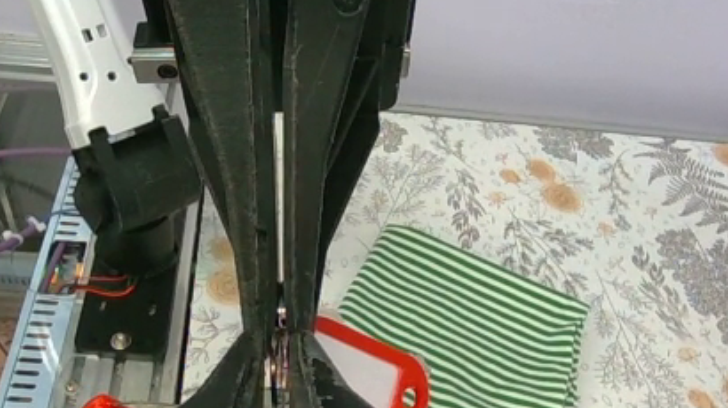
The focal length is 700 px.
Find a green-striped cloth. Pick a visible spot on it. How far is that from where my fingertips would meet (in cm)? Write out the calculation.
Where the fingertips would meet: pixel (278, 344), depth ≈ 14.9 cm
Green-striped cloth: pixel (494, 334), depth ≈ 56.8 cm
Forward = object depth − fingertip depth = 56.8 − 14.9 = 41.9 cm
Right of the fingertips ≈ 17.5 cm
Down from the fingertips ≈ 4.4 cm
Straight-line distance = √(forward² + right² + down²) = √(41.9² + 17.5² + 4.4²) = 45.6 cm
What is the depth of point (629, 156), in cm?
75.2
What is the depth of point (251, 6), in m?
0.138
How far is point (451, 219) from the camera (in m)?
0.665
